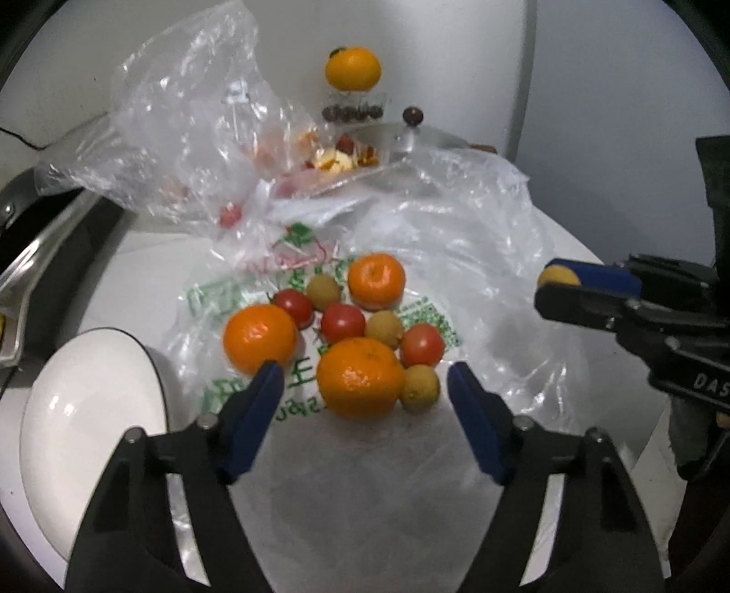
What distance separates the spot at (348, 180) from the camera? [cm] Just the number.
20.5
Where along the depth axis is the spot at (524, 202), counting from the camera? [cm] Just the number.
18.3
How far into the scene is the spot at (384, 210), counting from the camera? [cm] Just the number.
22.1
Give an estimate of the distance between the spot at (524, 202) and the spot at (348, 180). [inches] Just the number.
5.5
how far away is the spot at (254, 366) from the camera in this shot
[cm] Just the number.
14.1
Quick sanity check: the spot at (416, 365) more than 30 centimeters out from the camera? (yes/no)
no
